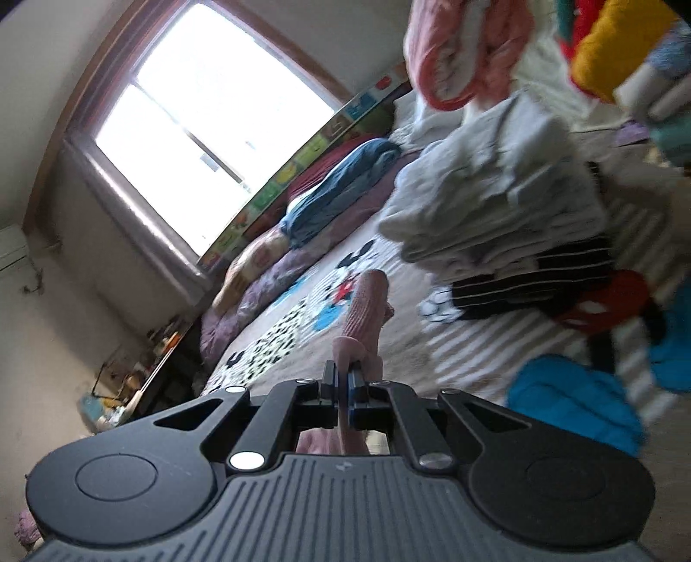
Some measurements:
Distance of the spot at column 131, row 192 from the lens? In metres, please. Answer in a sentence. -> The depth is 1.63 metres.
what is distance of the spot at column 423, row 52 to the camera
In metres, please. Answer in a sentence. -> The depth is 0.56 metres.
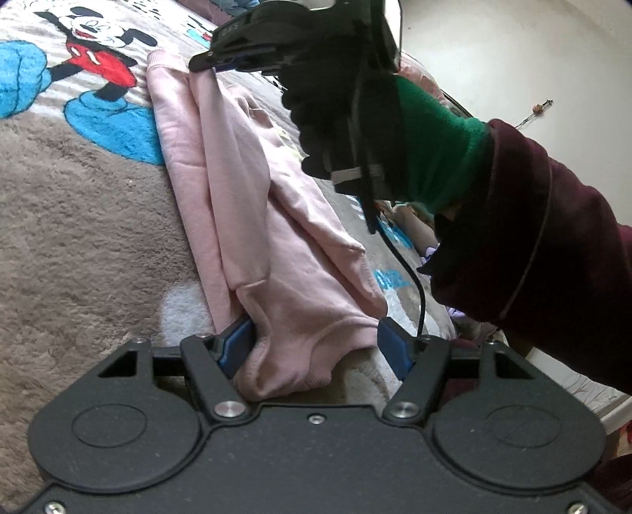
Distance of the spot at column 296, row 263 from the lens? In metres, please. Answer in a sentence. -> The depth is 0.23 metres.
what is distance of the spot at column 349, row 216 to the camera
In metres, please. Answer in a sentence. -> The depth is 0.44 metres.
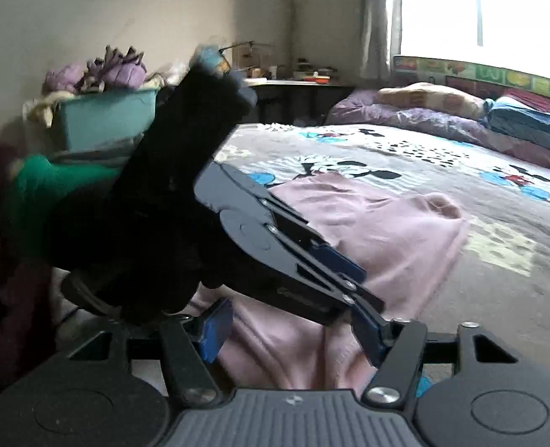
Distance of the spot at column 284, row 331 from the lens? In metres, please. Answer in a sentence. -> The depth is 0.20 metres.
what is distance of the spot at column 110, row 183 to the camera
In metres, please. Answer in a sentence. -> The depth is 0.16 metres.
